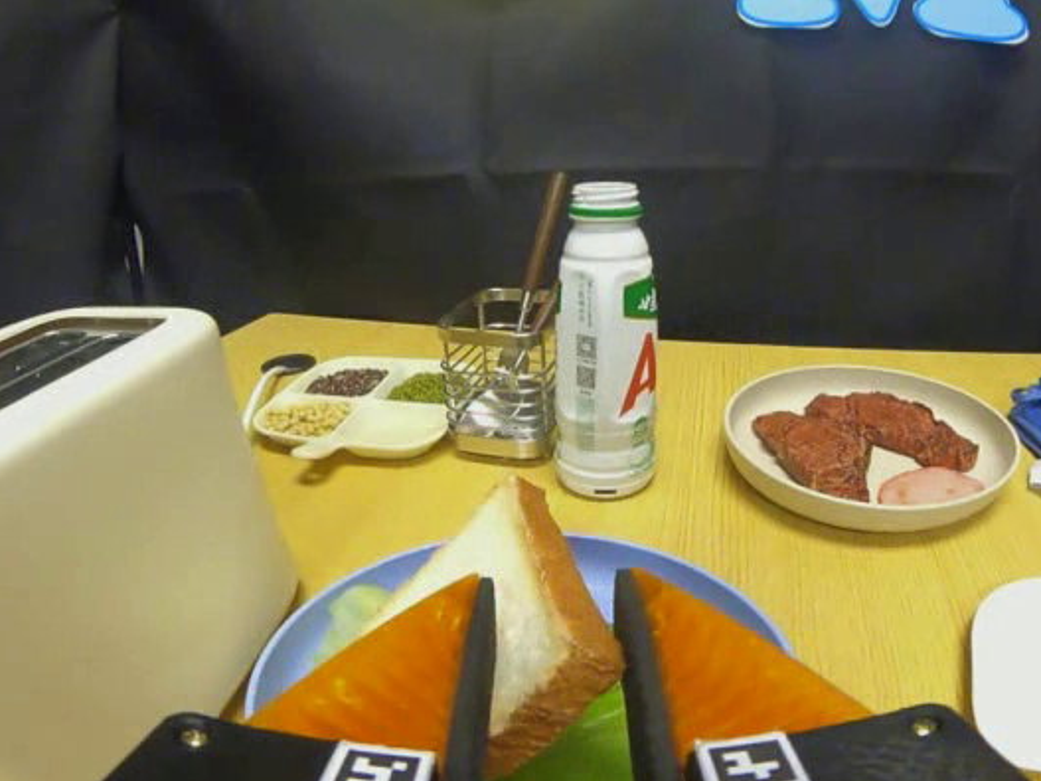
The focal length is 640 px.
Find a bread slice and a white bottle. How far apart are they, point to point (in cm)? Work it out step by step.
Bread slice: at (558, 667), depth: about 10.3 cm
White bottle: at (609, 285), depth: about 35.4 cm
Difference in the image plane: about 9.8 cm
Depth difference = 35.4 - 10.3 = 25.1 cm
Distance = sqrt(difference in the image plane^2 + depth difference^2) = sqrt(9.8^2 + 25.1^2) = 26.9 cm
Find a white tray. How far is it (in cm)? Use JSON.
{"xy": [390, 430], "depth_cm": 47.2}
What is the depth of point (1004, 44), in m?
0.535
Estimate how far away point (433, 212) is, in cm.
73.2
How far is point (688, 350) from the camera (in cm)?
65.4
